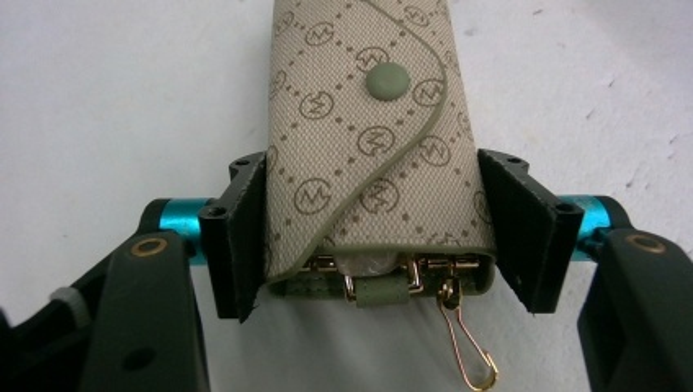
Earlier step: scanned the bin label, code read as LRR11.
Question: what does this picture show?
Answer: A gripper pinching a beige patterned pouch with green edging and gold-coloured metal hardware over a pale surface.

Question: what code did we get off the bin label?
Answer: LRR11

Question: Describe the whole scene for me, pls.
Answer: A black two-jaw gripper with shiny blue parts is holding a beige patterned pouch from both sides. The pouch has green trim and a round green snap, and a gold-coloured metal clip hangs from its open end. The background is a plain, pale surface.

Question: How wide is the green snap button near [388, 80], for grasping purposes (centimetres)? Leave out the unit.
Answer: 1.1

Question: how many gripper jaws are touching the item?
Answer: Two

